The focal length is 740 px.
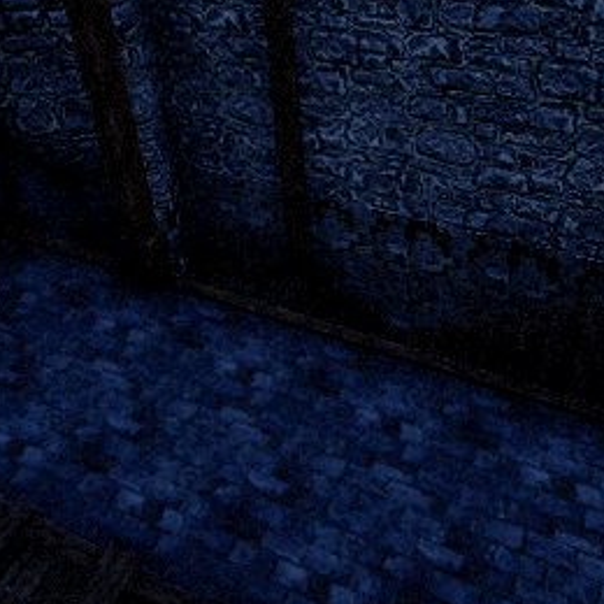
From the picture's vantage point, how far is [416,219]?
35.0ft

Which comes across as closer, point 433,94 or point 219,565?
point 219,565

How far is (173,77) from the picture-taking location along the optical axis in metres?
11.0

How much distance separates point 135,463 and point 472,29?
585 cm

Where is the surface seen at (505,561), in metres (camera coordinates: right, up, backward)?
(1.54, -1.84, -6.13)

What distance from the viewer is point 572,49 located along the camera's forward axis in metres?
7.94

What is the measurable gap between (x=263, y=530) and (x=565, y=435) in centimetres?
268

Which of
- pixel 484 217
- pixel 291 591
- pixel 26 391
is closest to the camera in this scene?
pixel 291 591

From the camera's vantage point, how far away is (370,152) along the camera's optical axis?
10228 millimetres

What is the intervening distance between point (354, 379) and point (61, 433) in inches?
107

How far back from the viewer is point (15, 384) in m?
7.74

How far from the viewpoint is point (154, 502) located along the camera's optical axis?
6.72 metres

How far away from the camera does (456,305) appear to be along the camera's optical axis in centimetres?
1147

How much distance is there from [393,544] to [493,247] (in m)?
5.22

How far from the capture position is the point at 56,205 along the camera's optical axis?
1036 centimetres

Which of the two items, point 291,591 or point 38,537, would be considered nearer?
point 291,591

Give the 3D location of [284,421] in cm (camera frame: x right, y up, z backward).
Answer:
(-14, -99, -717)

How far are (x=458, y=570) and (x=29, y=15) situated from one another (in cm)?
768

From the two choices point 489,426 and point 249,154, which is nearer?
point 489,426

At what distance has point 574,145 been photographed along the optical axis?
28.7ft

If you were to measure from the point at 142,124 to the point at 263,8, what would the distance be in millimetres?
2334

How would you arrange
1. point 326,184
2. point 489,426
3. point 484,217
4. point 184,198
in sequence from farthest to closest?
point 184,198 > point 326,184 > point 484,217 > point 489,426

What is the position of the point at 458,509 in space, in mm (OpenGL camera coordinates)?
(1264, -1565, -6445)
